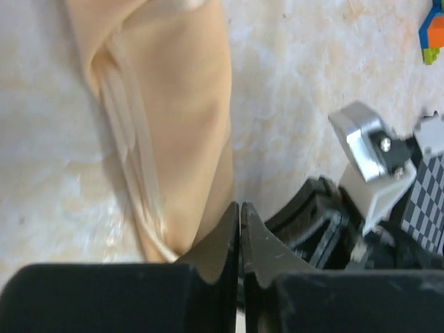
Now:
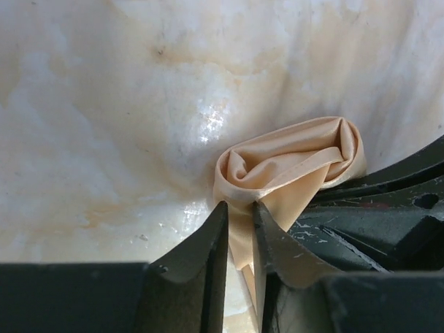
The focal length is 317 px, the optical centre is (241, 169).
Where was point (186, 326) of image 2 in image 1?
on the gripper
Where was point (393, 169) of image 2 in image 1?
moved
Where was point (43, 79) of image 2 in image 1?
out of view
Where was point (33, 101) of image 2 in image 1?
out of view
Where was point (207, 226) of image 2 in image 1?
on the gripper
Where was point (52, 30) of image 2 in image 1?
out of view
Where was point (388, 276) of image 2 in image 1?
on the gripper
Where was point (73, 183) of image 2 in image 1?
out of view
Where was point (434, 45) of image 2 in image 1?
out of view
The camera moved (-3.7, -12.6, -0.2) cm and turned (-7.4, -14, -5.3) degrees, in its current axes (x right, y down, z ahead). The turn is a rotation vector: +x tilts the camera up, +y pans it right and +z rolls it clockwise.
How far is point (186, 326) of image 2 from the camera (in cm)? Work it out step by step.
In image 1: it moves with the camera, so can't triangulate
Depth: about 5.6 cm
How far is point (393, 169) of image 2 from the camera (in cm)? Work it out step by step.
In image 1: it moved, so can't triangulate
Depth: about 15.6 cm
